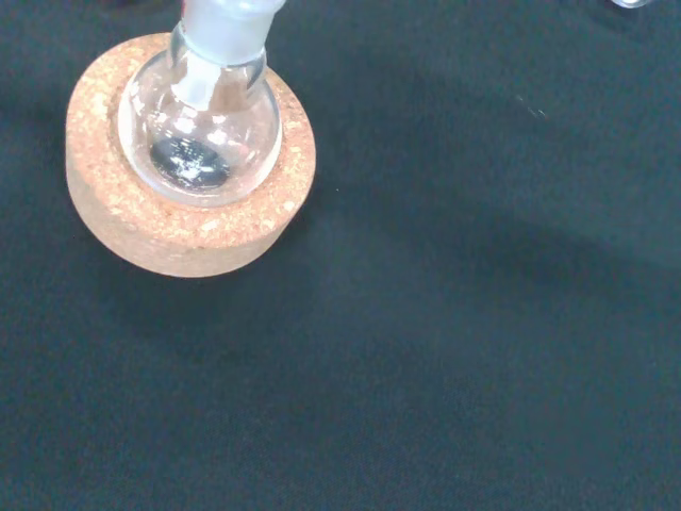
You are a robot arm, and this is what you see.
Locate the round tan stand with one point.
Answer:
<186, 218>
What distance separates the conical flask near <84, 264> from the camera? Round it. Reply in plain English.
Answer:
The camera can't see the conical flask from here.
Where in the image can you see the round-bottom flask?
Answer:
<203, 121>
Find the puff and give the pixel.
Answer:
I don't see any puff in this image.
